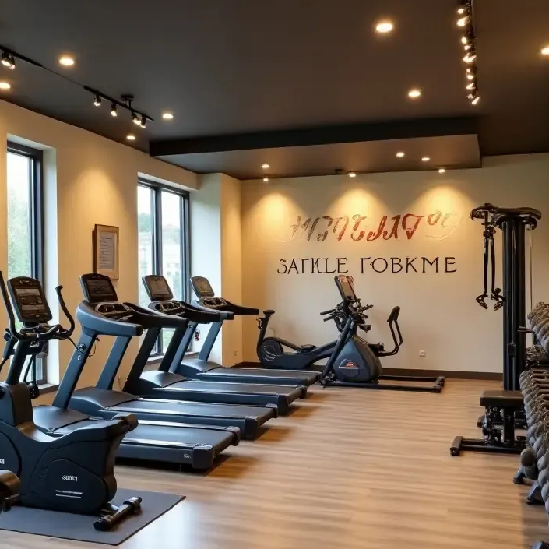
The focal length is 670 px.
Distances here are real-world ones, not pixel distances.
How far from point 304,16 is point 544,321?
7.91 feet

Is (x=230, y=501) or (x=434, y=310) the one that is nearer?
(x=230, y=501)

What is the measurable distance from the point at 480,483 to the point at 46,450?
2960 millimetres

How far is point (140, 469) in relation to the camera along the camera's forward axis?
5.07 metres

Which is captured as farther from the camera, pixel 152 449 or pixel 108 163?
pixel 108 163

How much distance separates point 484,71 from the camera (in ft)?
18.8

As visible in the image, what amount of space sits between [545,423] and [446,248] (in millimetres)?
6314

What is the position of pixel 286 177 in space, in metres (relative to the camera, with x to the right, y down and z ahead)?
(0.18, -1.49, 10.44)

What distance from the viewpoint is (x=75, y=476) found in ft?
12.9

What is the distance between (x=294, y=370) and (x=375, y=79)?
14.4 feet

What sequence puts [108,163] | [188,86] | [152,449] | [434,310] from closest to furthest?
[152,449] → [188,86] → [108,163] → [434,310]

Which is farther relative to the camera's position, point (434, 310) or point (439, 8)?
point (434, 310)

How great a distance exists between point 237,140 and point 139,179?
1459 mm

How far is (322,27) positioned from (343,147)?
3.42 metres

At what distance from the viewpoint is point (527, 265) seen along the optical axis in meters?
9.55

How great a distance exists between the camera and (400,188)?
393 inches

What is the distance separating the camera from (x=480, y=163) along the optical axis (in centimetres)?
956

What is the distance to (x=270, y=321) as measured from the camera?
1051 centimetres

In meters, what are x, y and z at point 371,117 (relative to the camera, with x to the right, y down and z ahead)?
(1.02, -1.66, 7.23)

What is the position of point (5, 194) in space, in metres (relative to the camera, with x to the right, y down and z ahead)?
(-2.39, -0.71, 5.83)

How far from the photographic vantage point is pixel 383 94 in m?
6.33

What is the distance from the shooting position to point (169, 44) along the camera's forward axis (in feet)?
16.1

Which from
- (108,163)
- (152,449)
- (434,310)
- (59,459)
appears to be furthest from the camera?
(434,310)
